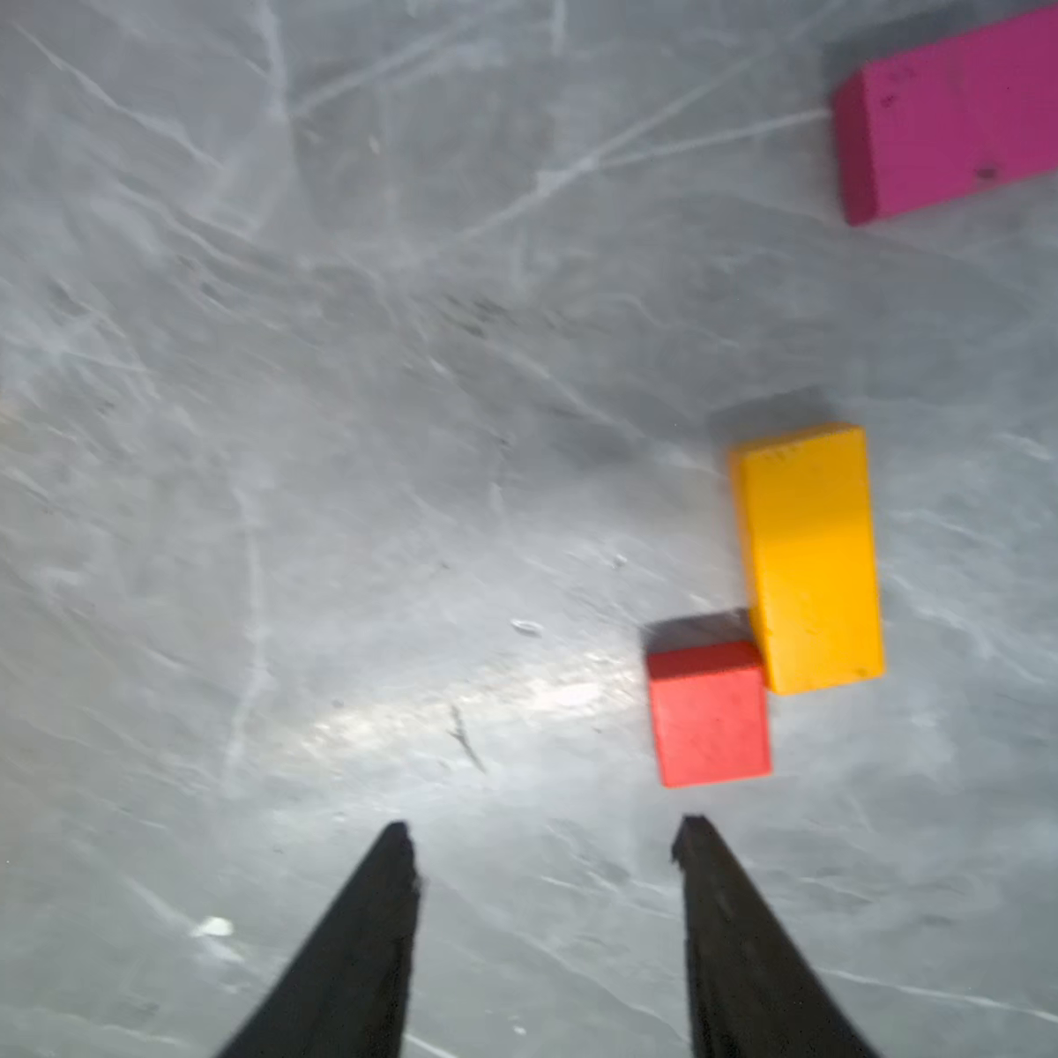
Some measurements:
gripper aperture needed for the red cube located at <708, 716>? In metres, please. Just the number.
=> 0.030
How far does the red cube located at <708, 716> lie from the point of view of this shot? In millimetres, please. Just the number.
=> 156
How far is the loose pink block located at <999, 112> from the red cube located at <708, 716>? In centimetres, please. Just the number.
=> 14.2
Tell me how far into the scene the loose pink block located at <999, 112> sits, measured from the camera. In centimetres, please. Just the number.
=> 12.4
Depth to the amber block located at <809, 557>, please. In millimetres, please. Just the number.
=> 145
